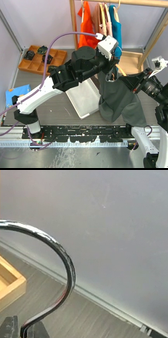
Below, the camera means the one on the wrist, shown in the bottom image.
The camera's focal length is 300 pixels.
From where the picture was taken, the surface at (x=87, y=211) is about 69.2 cm away.
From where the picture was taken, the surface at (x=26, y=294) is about 72.9 cm away.
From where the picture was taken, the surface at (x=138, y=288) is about 74.8 cm away.
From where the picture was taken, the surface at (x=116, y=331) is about 71.3 cm away.
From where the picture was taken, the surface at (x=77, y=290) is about 78.6 cm away.
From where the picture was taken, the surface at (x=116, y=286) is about 77.9 cm away.
